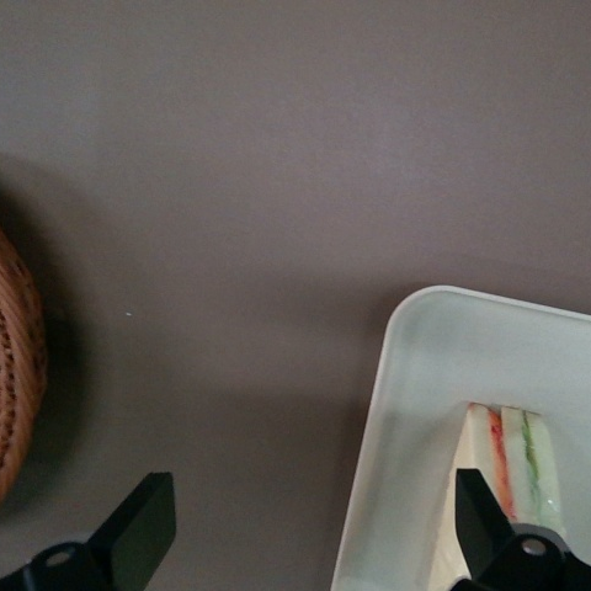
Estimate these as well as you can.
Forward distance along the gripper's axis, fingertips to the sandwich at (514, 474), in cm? Something like 9.7 centimetres.
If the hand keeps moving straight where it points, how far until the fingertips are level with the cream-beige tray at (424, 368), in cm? 13.7 centimetres from the fingertips.
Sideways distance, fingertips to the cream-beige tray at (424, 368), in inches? Probably 2.4 inches to the right.
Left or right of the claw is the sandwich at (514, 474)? Right.
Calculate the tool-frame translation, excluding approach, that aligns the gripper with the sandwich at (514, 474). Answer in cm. Shift 10.7 centimetres to the right and 6.2 centimetres down.
